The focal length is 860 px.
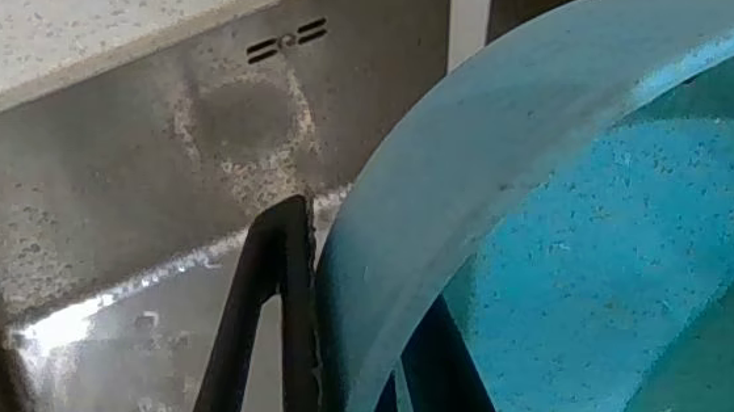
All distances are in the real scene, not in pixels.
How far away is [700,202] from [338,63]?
1.298 feet

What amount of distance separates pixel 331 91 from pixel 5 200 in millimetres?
214

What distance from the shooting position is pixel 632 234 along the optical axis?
162 millimetres

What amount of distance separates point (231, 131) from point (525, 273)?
399 mm

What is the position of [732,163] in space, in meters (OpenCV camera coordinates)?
(0.061, -0.007, 0.158)

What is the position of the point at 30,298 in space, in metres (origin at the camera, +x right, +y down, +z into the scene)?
(-0.233, 0.064, 0.565)

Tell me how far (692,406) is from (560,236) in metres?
0.047

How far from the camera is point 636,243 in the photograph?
0.163 metres

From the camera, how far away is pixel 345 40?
52.6 cm

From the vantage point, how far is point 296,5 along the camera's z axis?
485 millimetres

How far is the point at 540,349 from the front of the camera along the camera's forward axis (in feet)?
0.551

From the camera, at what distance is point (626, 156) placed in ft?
0.506

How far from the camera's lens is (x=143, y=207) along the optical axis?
55.0 centimetres

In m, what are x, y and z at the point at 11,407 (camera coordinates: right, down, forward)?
(-0.234, 0.133, 0.531)

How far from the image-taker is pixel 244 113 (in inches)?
21.00

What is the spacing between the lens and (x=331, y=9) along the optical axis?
50.3 centimetres

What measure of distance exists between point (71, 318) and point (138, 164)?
0.145m
